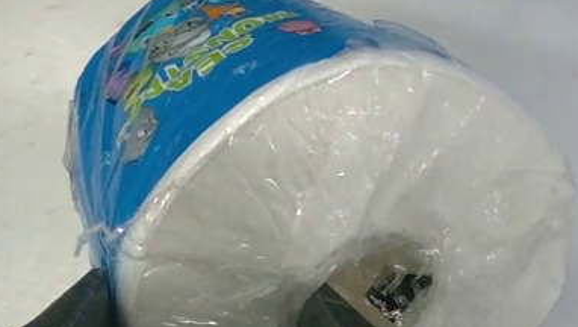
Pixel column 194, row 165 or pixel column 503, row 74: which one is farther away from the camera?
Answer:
pixel column 503, row 74
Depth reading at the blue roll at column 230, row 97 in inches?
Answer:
roughly 4.7 in
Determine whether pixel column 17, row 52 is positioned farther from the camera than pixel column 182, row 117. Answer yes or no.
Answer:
yes
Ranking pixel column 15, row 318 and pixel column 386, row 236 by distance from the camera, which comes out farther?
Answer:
pixel column 15, row 318
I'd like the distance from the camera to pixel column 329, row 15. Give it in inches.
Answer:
roughly 5.7 in
